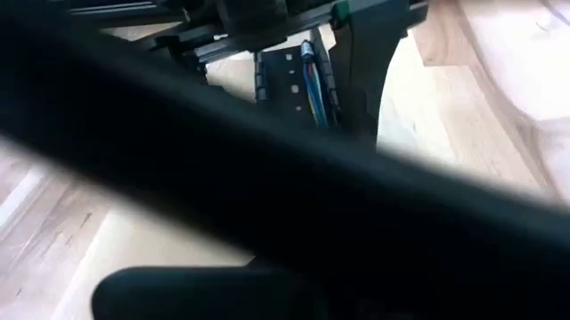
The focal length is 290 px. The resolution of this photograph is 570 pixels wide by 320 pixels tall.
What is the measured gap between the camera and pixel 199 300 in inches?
1.36

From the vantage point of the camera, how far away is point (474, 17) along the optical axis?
0.953 feet

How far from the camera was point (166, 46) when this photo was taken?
121mm

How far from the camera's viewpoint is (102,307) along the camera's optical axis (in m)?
0.035

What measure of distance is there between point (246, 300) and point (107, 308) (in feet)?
0.056

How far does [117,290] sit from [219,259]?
14.8cm

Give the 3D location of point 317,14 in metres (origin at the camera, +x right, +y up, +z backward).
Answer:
(0.012, 0.057, -0.112)

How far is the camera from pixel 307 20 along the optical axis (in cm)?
11.3

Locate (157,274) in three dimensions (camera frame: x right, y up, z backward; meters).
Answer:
(-0.015, -0.014, -0.034)

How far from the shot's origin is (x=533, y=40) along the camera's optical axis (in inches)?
9.91

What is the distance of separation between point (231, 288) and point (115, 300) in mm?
14

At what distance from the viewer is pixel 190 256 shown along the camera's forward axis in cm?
17.7

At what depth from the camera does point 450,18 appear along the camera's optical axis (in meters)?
0.295

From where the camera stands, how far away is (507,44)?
0.255 m

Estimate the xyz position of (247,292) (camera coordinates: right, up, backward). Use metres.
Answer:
(-0.005, -0.016, -0.034)
